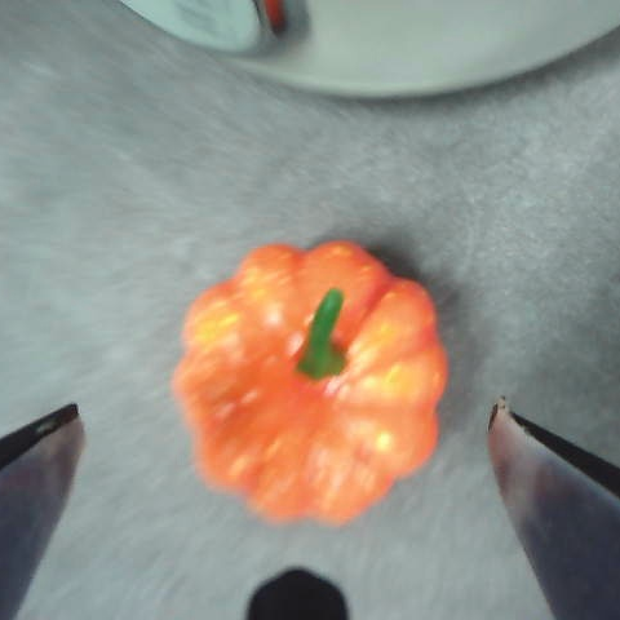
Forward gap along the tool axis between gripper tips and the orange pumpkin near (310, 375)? 2.6 centimetres
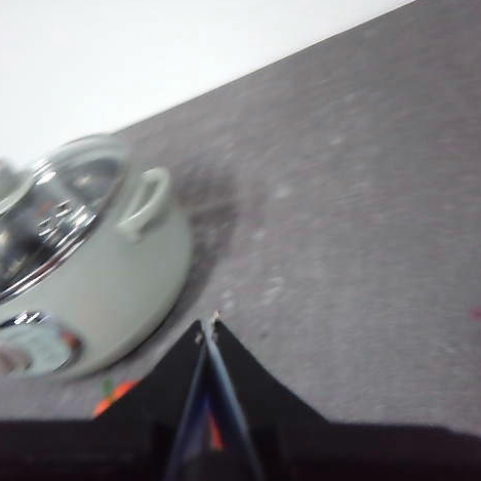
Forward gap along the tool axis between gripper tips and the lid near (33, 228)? 37.5 centimetres
